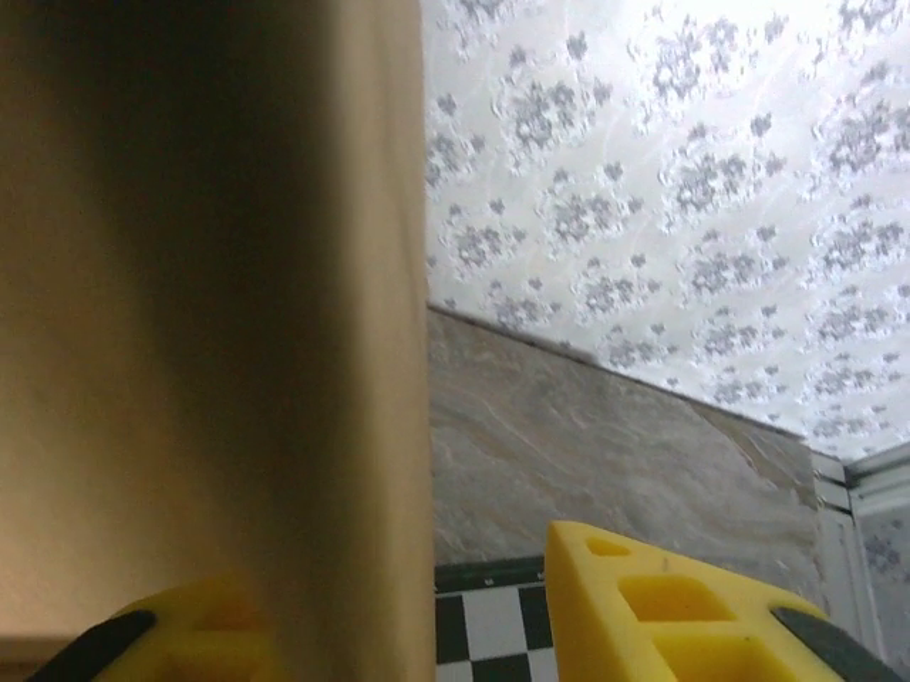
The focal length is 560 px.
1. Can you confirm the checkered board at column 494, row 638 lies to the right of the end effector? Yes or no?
Yes.
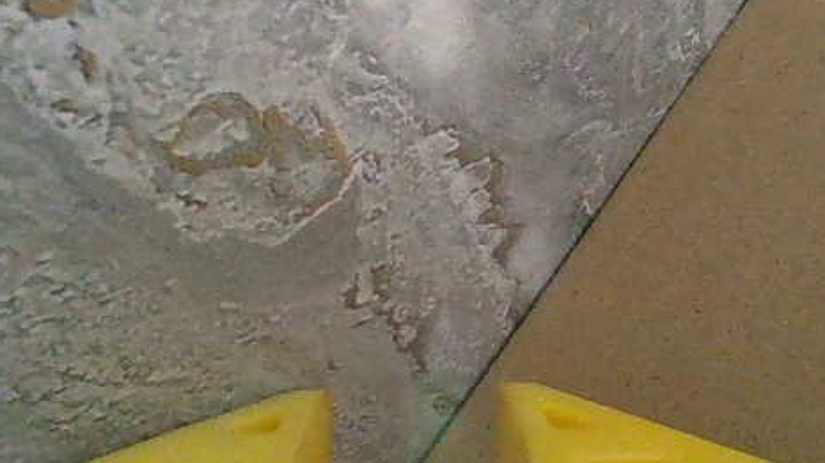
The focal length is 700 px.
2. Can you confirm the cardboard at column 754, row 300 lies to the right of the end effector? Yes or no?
Yes.
